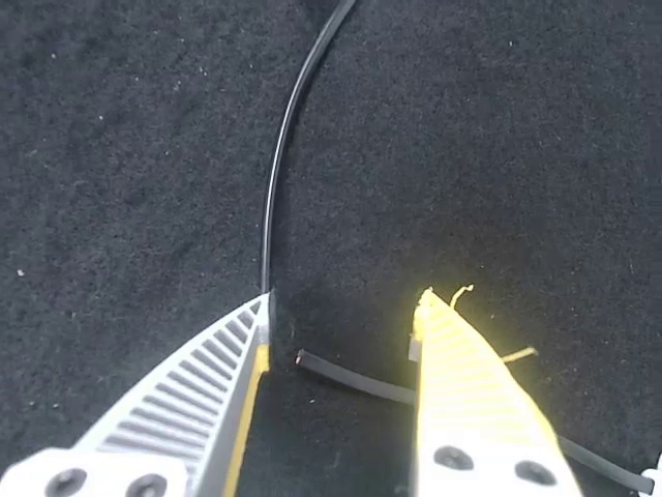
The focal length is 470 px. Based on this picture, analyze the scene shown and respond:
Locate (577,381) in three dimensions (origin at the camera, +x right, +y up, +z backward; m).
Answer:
(0.091, -0.049, -0.166)

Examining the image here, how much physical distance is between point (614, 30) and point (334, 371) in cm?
16.9

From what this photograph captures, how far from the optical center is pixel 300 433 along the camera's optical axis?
143 mm

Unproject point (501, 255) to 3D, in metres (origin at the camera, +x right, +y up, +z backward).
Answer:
(0.063, -0.005, -0.164)

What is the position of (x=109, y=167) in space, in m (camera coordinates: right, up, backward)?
(-0.062, 0.022, -0.139)

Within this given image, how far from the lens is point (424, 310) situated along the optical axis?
12.3 cm

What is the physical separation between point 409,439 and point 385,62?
0.408 feet

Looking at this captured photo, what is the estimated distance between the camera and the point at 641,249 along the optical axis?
0.581 ft

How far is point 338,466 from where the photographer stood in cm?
14.5

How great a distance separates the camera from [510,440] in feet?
0.261

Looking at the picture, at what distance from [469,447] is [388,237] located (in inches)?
3.38

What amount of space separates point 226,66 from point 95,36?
0.039m

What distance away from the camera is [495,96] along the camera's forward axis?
169mm

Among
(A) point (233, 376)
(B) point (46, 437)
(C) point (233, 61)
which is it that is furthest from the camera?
(C) point (233, 61)

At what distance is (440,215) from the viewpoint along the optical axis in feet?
0.525

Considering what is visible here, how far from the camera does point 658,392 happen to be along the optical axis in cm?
17.3

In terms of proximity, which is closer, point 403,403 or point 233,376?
point 233,376

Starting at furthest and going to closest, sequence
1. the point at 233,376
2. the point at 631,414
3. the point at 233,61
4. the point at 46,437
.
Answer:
the point at 631,414
the point at 233,61
the point at 46,437
the point at 233,376

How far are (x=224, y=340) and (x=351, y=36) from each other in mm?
110

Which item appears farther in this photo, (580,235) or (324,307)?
(580,235)

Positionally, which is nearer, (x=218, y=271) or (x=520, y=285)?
(x=218, y=271)

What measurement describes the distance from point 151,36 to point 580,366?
0.592 feet

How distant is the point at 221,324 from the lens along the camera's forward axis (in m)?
0.114
